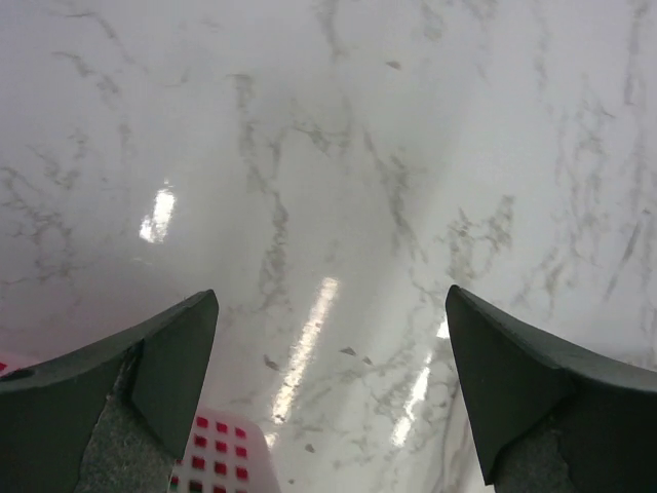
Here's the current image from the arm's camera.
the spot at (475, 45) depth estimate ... 315mm
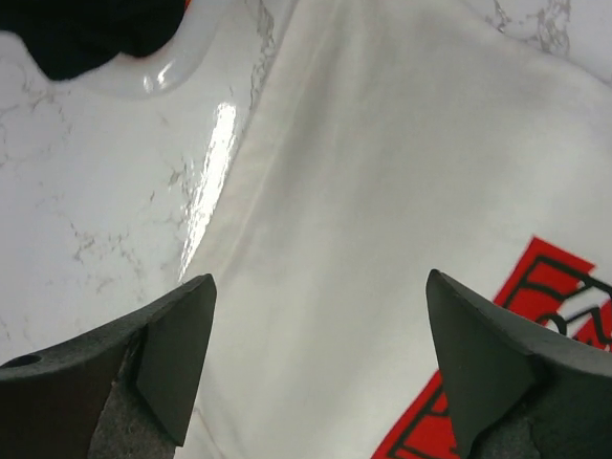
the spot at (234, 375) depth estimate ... 350mm
